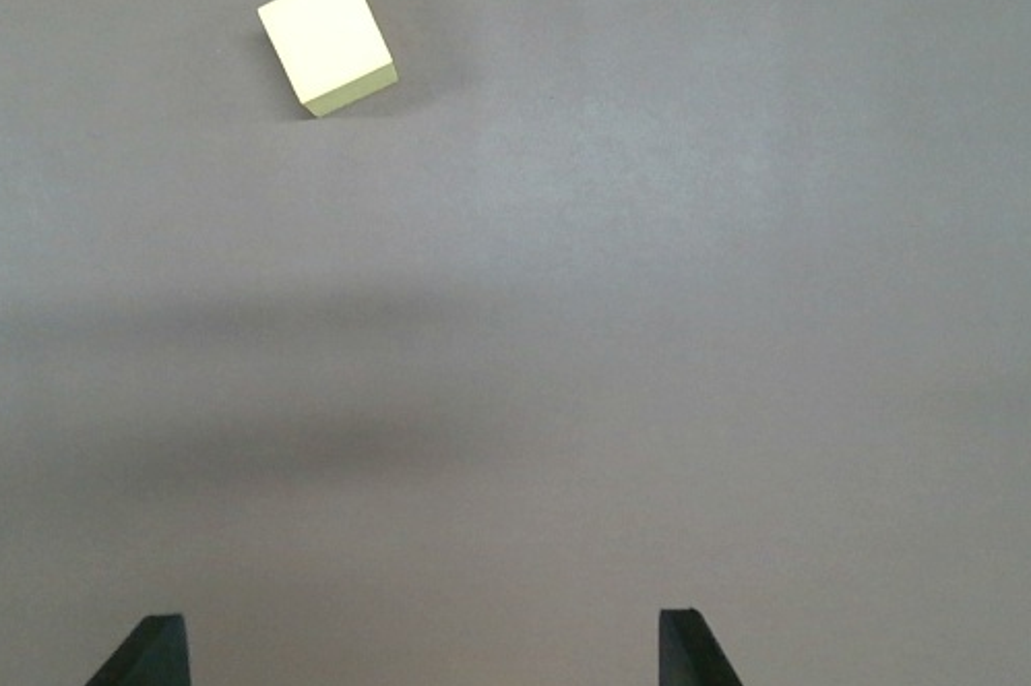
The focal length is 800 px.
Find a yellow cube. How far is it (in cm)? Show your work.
Position in the image: (323, 32)
Edge pixels: (284, 64), (375, 21)
Span in the image = sqrt((375 - 284)^2 + (64 - 21)^2) = 101 px
Real span ≈ 6.0 cm
Distance from the camera = focal length * real span / span in the image = 800 * 6.0 / 101 = 47.5 cm
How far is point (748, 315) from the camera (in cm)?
55.3
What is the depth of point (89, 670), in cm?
58.1
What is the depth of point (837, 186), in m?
0.54
